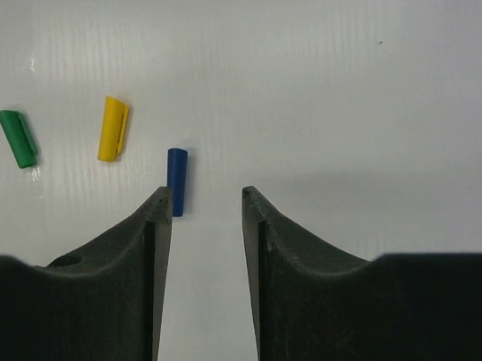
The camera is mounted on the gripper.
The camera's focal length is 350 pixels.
<question>For someone standing across from the camera and looking straight back at it, is the green cap near [12, 121] to the right or left of the yellow cap near [116, 111]?</question>
<answer>right</answer>
<question>Filling the blank in 'the green cap near [12, 121] is to the ___ of the yellow cap near [116, 111]', which word makes it true, left or right?</question>
<answer>left</answer>
